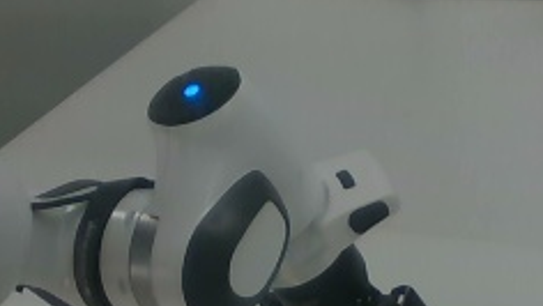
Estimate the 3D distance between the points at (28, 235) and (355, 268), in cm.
37.3
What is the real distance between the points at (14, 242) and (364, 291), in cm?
40.2
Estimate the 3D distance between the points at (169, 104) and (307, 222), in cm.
14.1
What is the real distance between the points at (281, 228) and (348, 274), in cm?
12.8
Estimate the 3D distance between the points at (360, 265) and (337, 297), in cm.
3.4
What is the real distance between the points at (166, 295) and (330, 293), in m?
0.185
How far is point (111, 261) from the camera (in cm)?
95.2
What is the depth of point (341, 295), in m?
1.086
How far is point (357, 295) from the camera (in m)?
1.098
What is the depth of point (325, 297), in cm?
108.1
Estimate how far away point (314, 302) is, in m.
1.083
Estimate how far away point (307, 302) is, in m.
1.082
